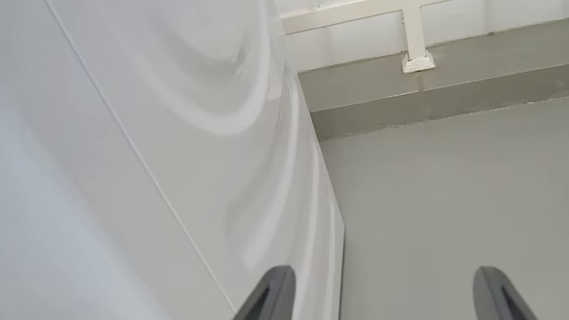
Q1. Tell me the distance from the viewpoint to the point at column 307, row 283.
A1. approx. 46.5 cm

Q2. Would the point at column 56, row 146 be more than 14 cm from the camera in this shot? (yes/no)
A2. yes

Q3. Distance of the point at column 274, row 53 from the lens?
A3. approx. 50.3 cm

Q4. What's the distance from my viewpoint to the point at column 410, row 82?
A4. approx. 90.4 cm

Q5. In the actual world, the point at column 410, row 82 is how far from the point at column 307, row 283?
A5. approx. 57.3 cm

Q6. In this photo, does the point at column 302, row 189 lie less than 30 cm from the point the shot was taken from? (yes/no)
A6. no

